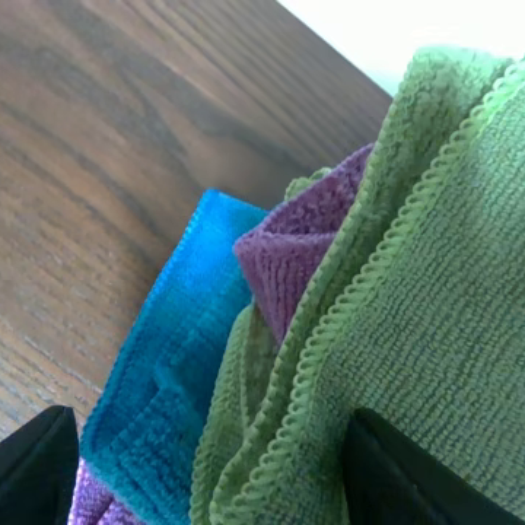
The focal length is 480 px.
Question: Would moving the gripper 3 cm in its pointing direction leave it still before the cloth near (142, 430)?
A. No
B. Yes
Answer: A.

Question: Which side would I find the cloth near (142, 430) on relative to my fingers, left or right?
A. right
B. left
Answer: B.

